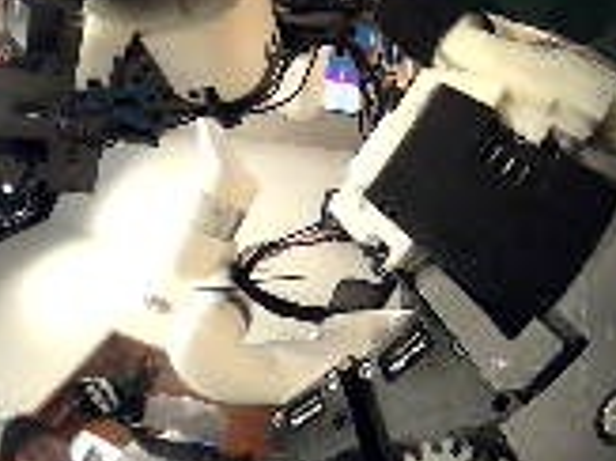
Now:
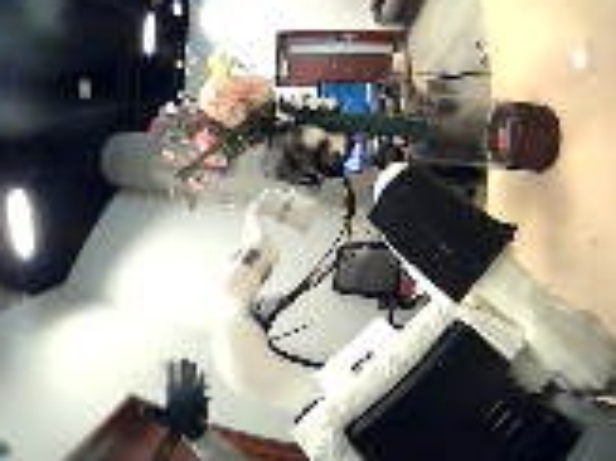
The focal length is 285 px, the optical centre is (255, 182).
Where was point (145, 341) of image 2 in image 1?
[125, 274]
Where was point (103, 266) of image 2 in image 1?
[84, 201]
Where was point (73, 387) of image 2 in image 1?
[55, 323]
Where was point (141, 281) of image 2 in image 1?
[124, 214]
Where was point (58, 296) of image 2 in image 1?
[40, 232]
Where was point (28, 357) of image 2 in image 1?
[11, 293]
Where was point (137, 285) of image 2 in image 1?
[120, 218]
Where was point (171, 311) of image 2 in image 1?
[154, 245]
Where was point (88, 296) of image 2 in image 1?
[70, 230]
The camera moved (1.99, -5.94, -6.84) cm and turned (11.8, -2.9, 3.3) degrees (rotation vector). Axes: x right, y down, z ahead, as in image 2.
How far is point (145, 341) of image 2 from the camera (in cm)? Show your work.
Same point in image 1: (125, 274)
Lens distortion: too large to triangulate
Depth ≈ 184.4 cm
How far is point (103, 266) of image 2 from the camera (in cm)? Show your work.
Same point in image 1: (84, 201)
Lens distortion: too large to triangulate
Depth ≈ 253.4 cm
